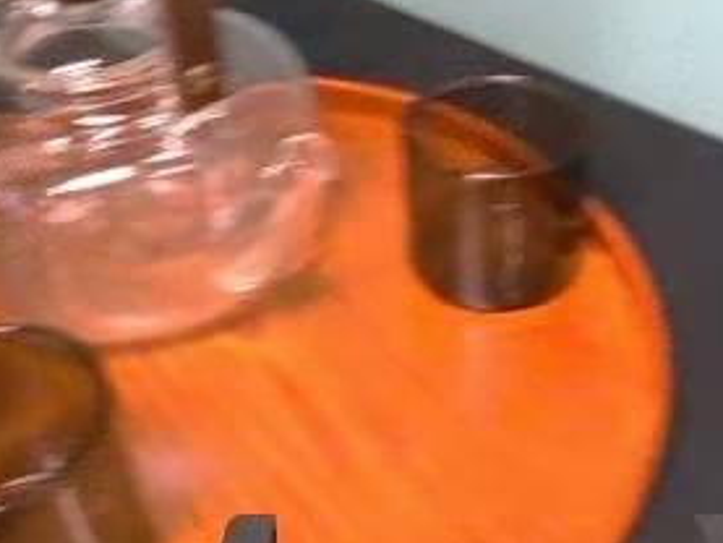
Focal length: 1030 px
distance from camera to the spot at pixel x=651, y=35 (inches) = 18.7
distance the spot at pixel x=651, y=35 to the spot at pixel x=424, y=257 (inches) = 7.4
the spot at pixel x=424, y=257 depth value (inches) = 14.6
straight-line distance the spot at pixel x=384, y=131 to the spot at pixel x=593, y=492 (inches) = 8.4
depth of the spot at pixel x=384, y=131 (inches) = 18.1
